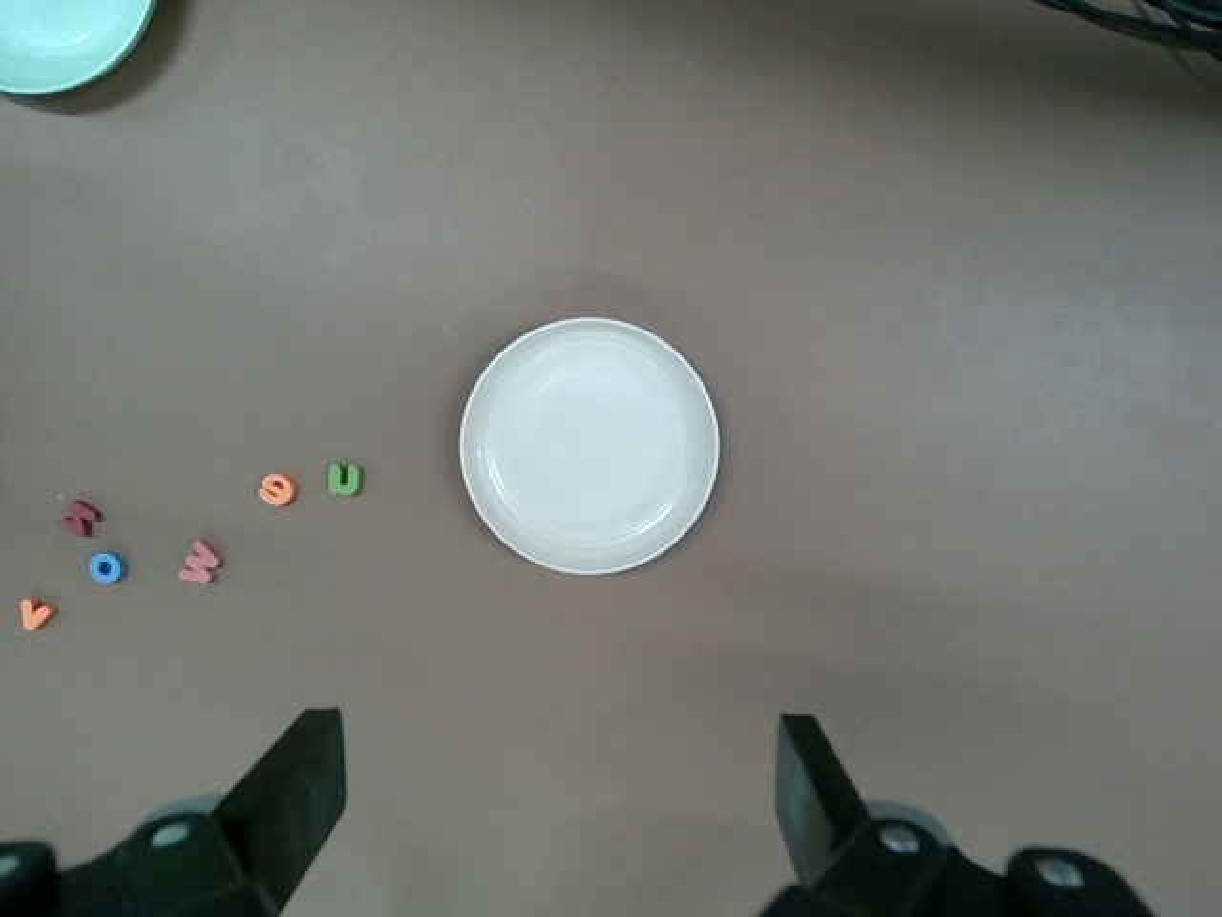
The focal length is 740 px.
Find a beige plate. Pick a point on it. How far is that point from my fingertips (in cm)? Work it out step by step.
Where the fingertips would meet: pixel (567, 730), depth ≈ 16.4 cm
Beige plate: pixel (589, 446), depth ≈ 58.5 cm
Forward = object depth - fingertip depth = 58.5 - 16.4 = 42.1 cm
Right of the fingertips ≈ -1.0 cm
Down from the fingertips ≈ -7.2 cm
Total distance = √(forward² + right² + down²) = √(42.1² + (-1.0)² + (-7.2)²) = 42.7 cm
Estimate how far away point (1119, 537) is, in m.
0.61
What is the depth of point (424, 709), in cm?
61.9
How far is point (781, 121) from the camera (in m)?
0.56
